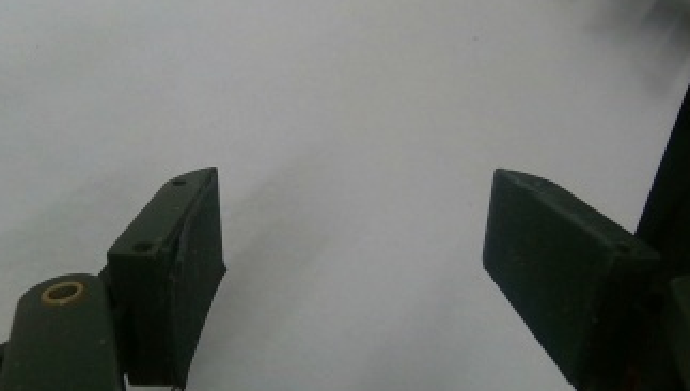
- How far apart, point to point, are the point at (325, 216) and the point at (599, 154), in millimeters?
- approx 154mm
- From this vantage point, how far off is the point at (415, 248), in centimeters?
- Looks like 16.9cm.
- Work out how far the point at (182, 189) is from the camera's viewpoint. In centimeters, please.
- Looks like 8.8cm.
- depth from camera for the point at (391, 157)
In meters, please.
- The camera is 0.182m from the point at (391, 157).
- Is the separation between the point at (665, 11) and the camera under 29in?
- Yes
